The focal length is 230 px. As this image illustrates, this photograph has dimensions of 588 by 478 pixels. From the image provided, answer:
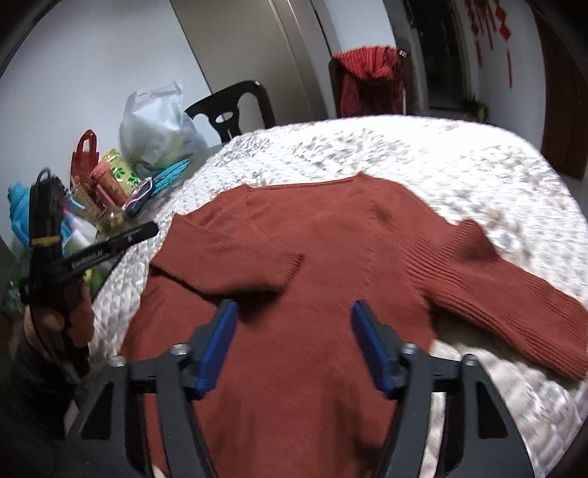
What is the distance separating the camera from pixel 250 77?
904 millimetres

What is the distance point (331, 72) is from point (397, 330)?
3.578 feet

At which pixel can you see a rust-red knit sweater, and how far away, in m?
(331,257), 0.212 m

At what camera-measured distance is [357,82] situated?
74.2 centimetres

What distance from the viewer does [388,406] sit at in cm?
11.2

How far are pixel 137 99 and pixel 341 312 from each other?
89.9 cm

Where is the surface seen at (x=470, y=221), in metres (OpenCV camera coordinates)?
(0.159, -0.022, 0.155)

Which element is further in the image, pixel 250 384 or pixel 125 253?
pixel 125 253

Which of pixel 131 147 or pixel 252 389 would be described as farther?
pixel 131 147

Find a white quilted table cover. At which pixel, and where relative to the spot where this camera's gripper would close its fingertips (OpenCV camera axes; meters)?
(459, 162), offset (0.260, -0.168, 0.133)

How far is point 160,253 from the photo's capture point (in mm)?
294

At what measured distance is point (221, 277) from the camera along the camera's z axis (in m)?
0.235

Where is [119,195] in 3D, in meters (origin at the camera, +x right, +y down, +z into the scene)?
(-0.611, -0.181, 0.612)

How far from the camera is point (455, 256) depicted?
152 millimetres

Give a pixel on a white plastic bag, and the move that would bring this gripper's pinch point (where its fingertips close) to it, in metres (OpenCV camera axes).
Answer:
[158, 129], offset (-0.485, -0.462, 0.504)

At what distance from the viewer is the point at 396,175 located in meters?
0.280

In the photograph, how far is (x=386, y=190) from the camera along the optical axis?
248mm

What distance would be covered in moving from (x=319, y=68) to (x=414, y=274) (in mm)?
1067

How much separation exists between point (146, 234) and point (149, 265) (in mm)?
108

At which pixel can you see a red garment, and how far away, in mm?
[368,81], 686 mm

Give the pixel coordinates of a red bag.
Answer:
[86, 154]

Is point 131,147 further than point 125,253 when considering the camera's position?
Yes
